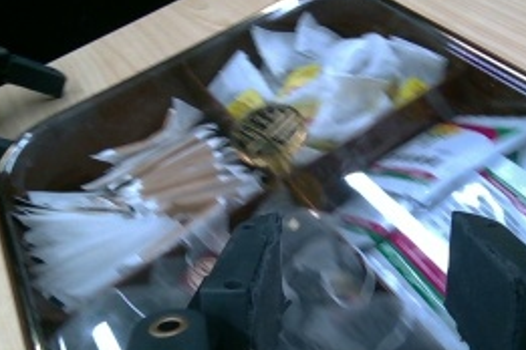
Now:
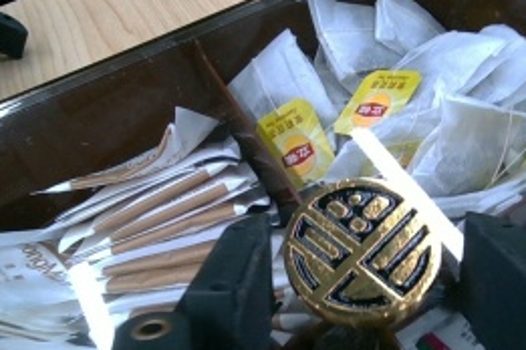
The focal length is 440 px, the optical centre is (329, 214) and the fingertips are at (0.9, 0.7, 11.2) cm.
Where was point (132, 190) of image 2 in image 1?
[150, 150]
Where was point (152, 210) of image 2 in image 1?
[164, 160]
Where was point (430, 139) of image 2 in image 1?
[326, 100]
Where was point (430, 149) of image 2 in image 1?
[326, 105]
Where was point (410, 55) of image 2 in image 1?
[319, 58]
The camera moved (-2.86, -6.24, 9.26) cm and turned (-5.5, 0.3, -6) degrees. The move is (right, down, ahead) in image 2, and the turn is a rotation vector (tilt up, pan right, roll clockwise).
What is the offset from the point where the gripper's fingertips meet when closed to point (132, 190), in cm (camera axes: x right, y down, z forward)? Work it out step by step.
In image 1: (150, 150)
Lens distortion: small
With the camera's turn undone = (150, 150) rotated by (5.5, -0.3, 6) degrees = (154, 87)
Disparity in y = 87 - 190 = -103 px
Pixels from centre = 87 - 214 = -127 px
Depth = (focal length · move down - pixels from centre · move ahead) / disparity = (440 · (-6.24) - (-127) · 9.26) / (-103) = (-2745.6 - (-1176.02)) / (-103) = -1569.58 / (-103) = 15.2 cm
Right of the camera = (x - centre x) · depth / focal length = (132 - 329) · 15.2 / 440 = -6.8 cm
Down from the camera = (y - centre y) · depth / focal length = (190 - 214) · 15.2 / 440 = -0.8 cm
From the fingertips = (right, down, depth) - fingertips = (-6.8, -0.8, 15.2) - (0.9, 0.7, 11.2) = (-7.7, -1.5, 4.0) cm
Between the fingers? no
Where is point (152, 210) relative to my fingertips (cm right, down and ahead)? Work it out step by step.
In image 1: (164, 160)
Lens distortion: small
With the camera's turn undone = (164, 160) rotated by (5.5, -0.3, 6) degrees = (167, 99)
Disparity in y = 99 - 210 = -111 px
Pixels from centre = 99 - 214 = -115 px
Depth = (focal length · move down - pixels from centre · move ahead) / disparity = (440 · (-6.24) - (-115) · 9.26) / (-111) = (-2745.6 - (-1064.9)) / (-111) = -1680.7 / (-111) = 15.1 cm
Right of the camera = (x - centre x) · depth / focal length = (152 - 329) · 15.1 / 440 = -6.1 cm
Down from the camera = (y - centre y) · depth / focal length = (210 - 214) · 15.1 / 440 = -0.1 cm
From the fingertips = (right, down, depth) - fingertips = (-6.1, -0.1, 15.1) - (0.9, 0.7, 11.2) = (-7.0, -0.8, 3.9) cm
Between the fingers? no
